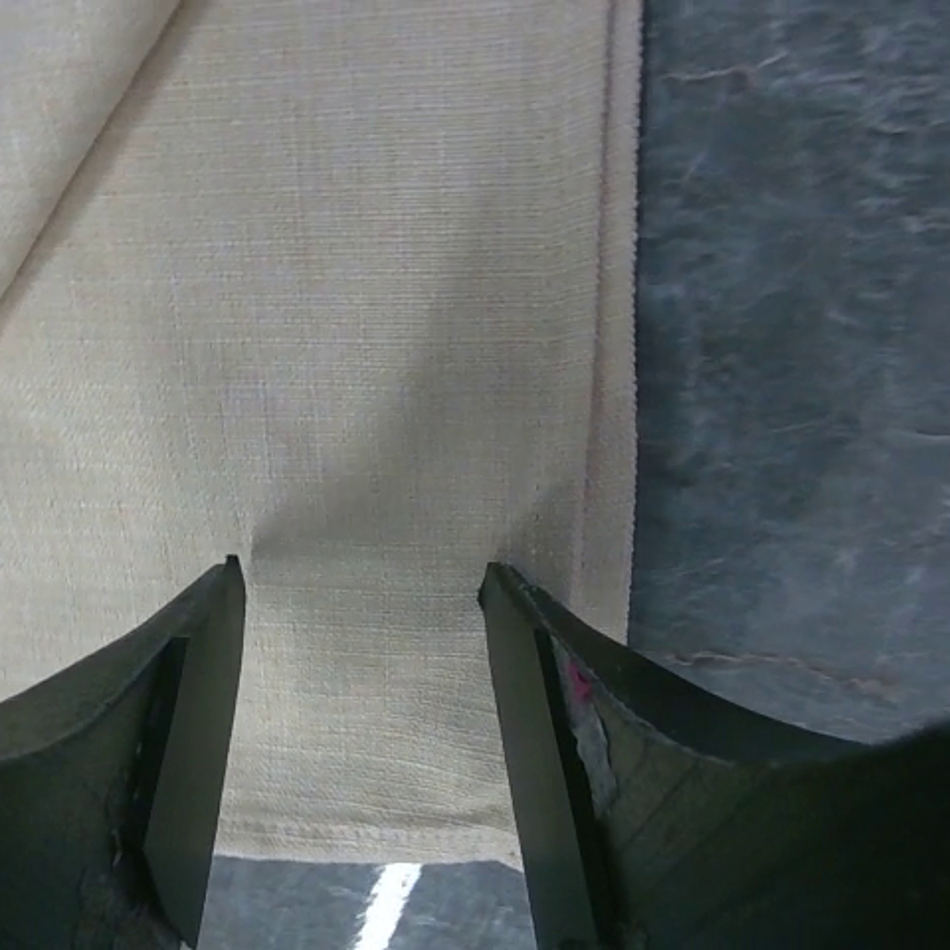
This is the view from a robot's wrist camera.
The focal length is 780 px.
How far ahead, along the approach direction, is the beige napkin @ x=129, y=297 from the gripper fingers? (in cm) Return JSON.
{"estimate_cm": 4.1}
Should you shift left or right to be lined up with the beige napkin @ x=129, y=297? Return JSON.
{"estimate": "left"}
